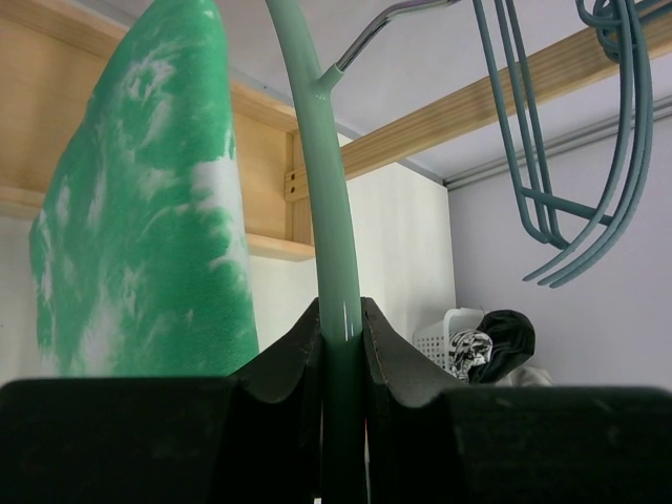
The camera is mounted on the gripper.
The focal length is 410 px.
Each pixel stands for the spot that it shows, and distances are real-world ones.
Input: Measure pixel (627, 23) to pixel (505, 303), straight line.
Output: 727 mm
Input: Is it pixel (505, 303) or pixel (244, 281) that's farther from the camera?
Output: pixel (505, 303)
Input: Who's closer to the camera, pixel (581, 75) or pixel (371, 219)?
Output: pixel (581, 75)
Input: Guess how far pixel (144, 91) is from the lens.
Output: 199 mm
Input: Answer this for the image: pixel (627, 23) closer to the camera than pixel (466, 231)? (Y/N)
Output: Y
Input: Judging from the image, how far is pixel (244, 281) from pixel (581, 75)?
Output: 349 mm
